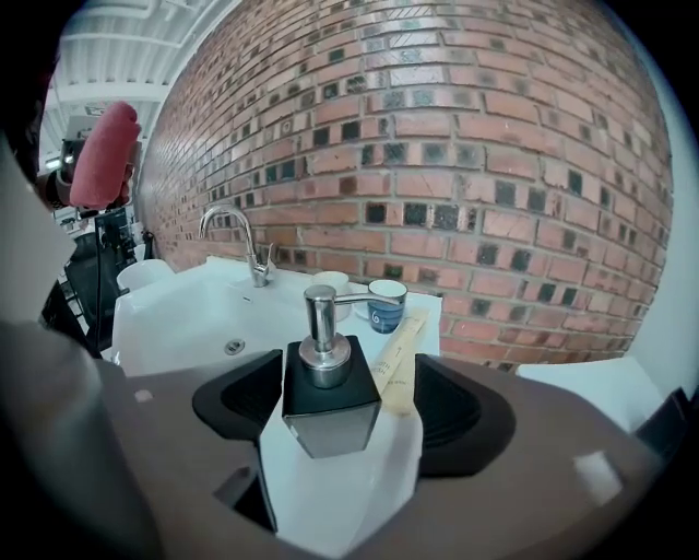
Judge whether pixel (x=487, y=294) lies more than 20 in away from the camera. No
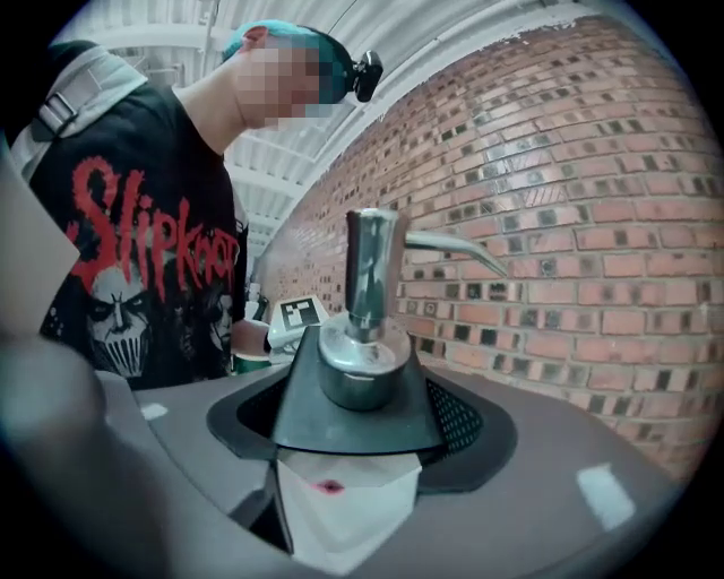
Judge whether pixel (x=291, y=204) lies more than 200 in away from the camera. No
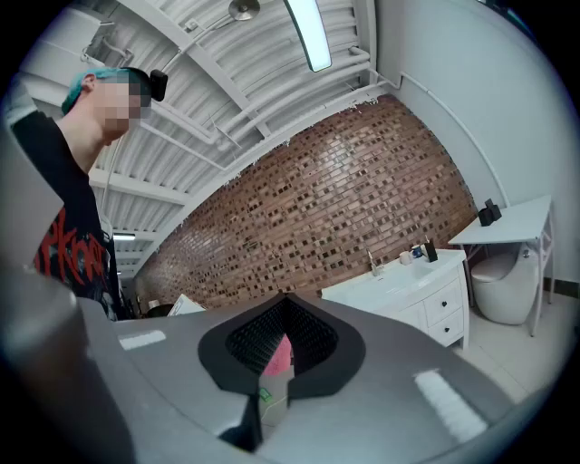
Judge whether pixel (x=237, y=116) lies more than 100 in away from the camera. No
